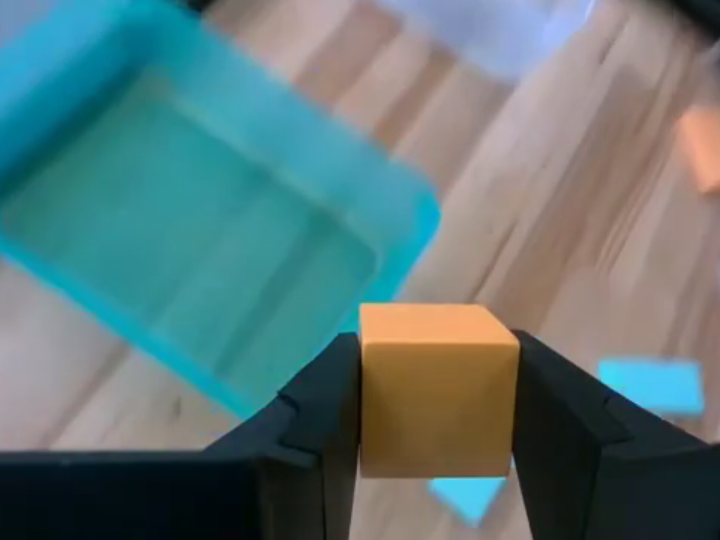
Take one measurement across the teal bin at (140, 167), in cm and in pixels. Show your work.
Physical size ≈ 12.9 cm
Edge pixels: (84, 306), (247, 58)
Apparent size = √((247 − 84)² + (306 − 58)²) = 297 px
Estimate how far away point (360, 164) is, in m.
0.23
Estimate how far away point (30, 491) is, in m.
0.03
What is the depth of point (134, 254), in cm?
24.1
